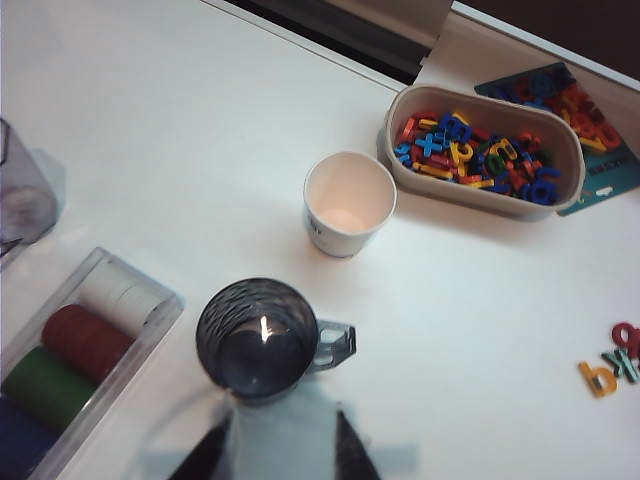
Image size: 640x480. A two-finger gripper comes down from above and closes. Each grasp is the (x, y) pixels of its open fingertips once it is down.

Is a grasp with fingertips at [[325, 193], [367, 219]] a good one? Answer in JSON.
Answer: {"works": false, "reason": "too_narrow"}

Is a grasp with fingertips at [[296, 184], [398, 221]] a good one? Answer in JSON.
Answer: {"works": true}

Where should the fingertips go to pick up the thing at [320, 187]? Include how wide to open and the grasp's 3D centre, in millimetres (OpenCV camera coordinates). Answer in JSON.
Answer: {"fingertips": [[293, 192], [396, 225]], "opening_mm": 90, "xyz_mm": [16, -24, 376]}

